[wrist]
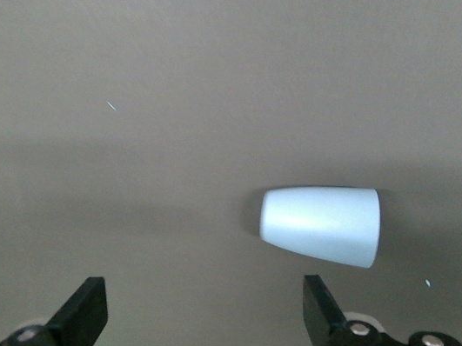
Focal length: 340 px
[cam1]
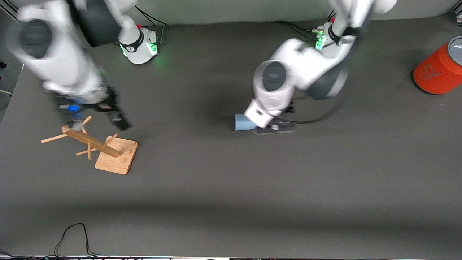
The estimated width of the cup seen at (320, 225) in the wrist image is 7.3 centimeters.
